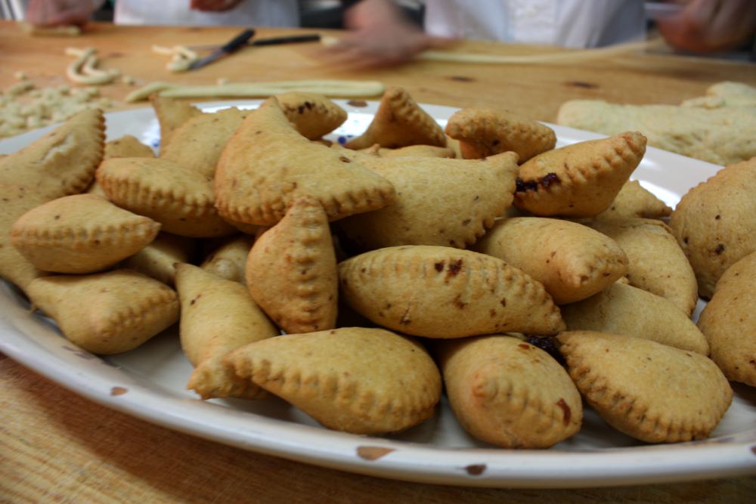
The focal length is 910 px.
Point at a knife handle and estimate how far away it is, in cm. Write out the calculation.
Pixel: (286, 40)
Opposite edges: (249, 43), (320, 37)
Apparent span = √((320 − 249)² + (43 − 37)²) = 71 px
Actual span ≈ 10.2 cm
Distance = focal length × actual span / apparent span = 910 × 10.2 / 71 = 130.7 cm
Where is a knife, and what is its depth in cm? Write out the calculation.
Pixel: (265, 42)
Opposite edges: (188, 48), (320, 36)
Apparent span = √((320 − 188)² + (48 − 36)²) = 133 px
Actual span ≈ 19.2 cm
Distance = focal length × actual span / apparent span = 910 × 19.2 / 133 = 131.4 cm
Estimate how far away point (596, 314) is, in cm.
66.3
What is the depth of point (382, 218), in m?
0.669
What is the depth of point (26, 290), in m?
0.684
